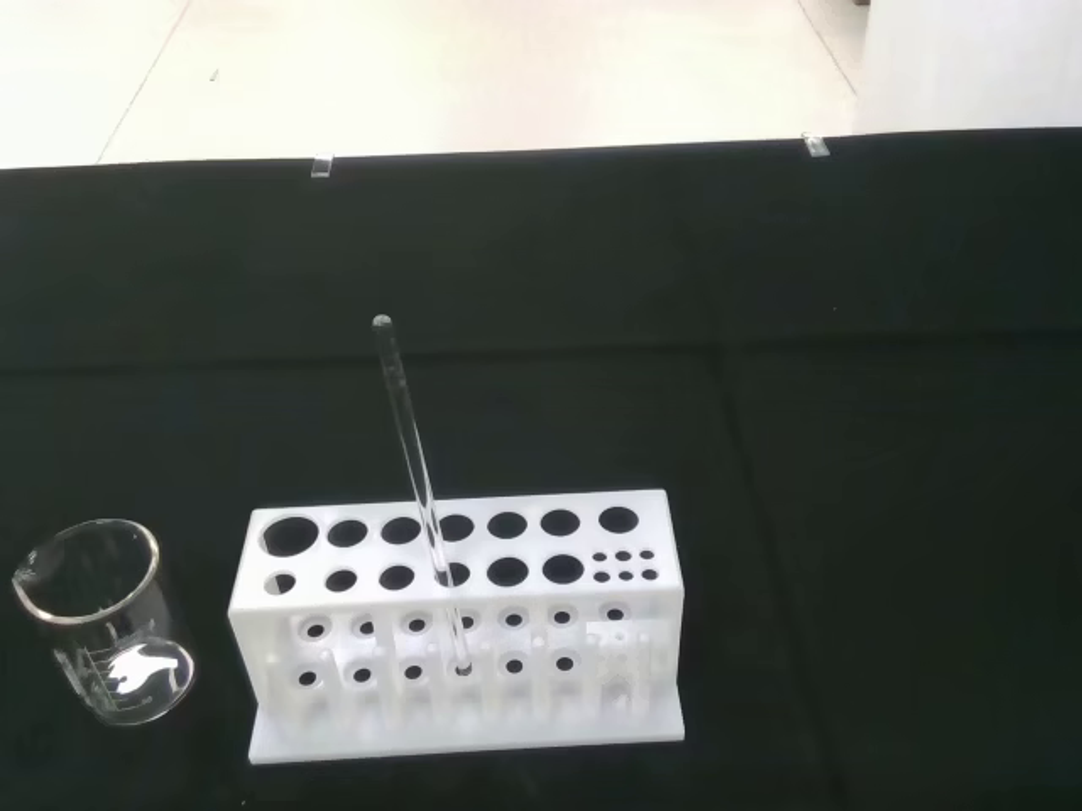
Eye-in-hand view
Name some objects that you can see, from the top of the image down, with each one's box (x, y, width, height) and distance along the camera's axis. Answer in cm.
1. white test tube rack: [228, 490, 455, 274]; 54.8 cm
2. clear glass beaker: [12, 519, 182, 206]; 50.3 cm

